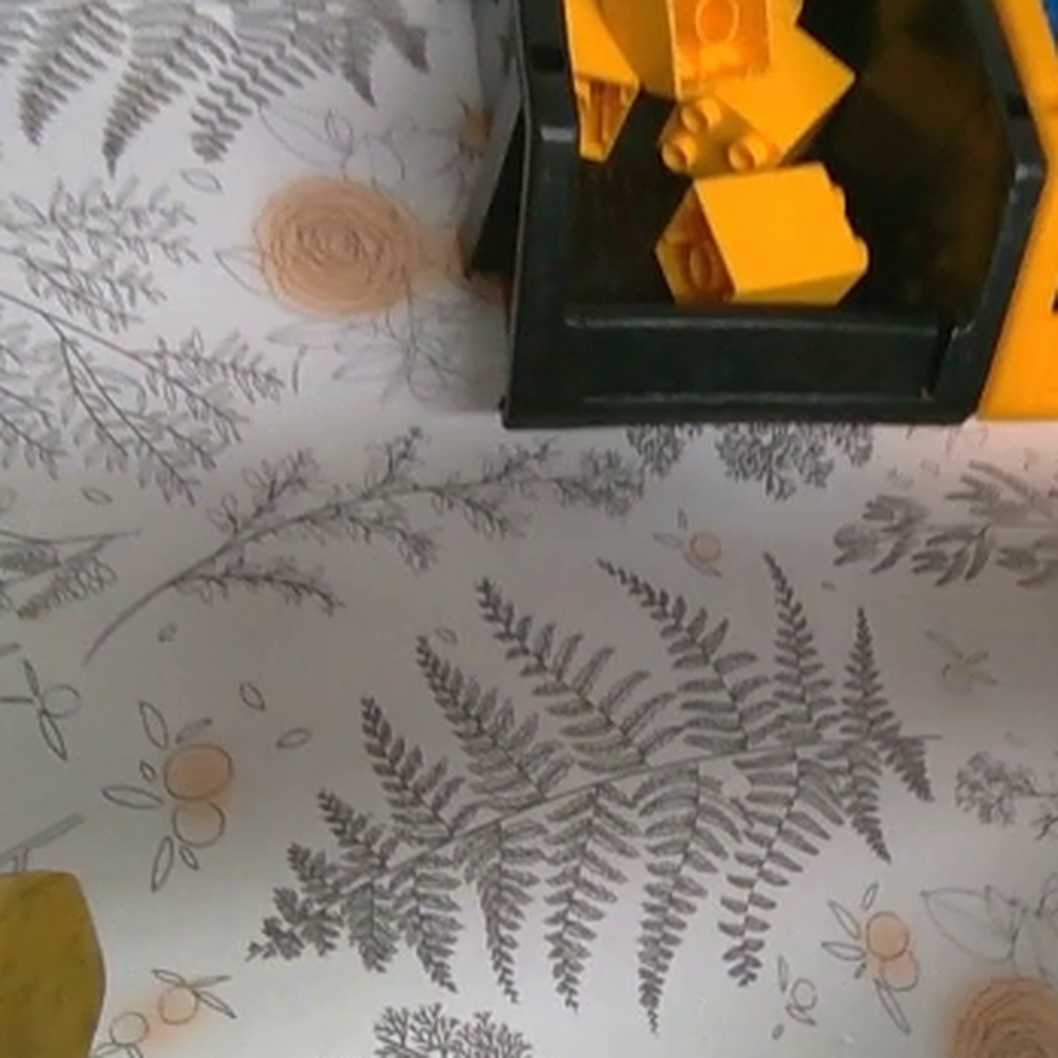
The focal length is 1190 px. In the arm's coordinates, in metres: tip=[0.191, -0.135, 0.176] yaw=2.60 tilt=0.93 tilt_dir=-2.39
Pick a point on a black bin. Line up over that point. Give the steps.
Black bin: at (527, 211)
Where the gripper would land: (397, 981)
Gap right in the image ≈ 0.004 m
Gap up in the image ≈ 0.139 m
Image right, in the arm's axes = (cos(yaw), sin(yaw)) = (cos(2.60), sin(2.60)) = (-0.857, 0.516)
Image up, in the arm's axes = (-sin(yaw), cos(yaw)) = (-0.516, -0.857)
Move = gap right × image right + gap up × image up = 0.004 × (-0.857, 0.516) + 0.139 × (-0.516, -0.857) = (-0.075, -0.117) m
Goal = tip + move = (0.191, -0.135) + (-0.075, -0.117) = (0.116, -0.252) m
Distance to move = √((-0.075)² + (-0.117)²) = 0.139 m
Lined up before moving (within 0.02 m)? 0.139 ≥ 0.02, so no
